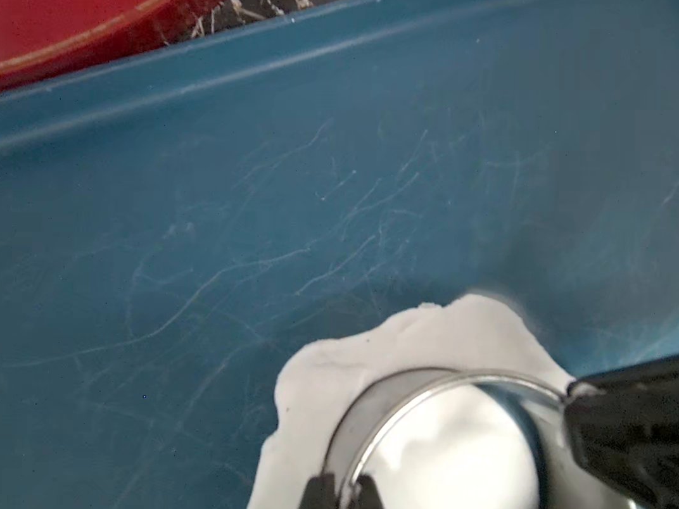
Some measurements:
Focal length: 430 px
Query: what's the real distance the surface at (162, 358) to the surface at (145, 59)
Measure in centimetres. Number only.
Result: 8.1
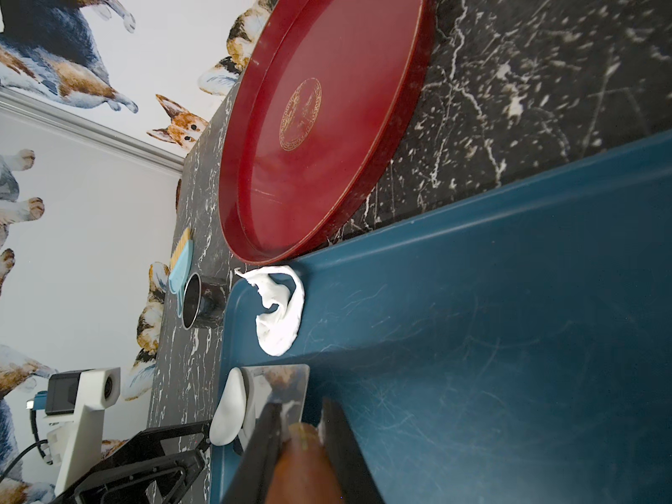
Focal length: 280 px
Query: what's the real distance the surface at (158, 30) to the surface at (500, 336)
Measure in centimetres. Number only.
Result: 61.0
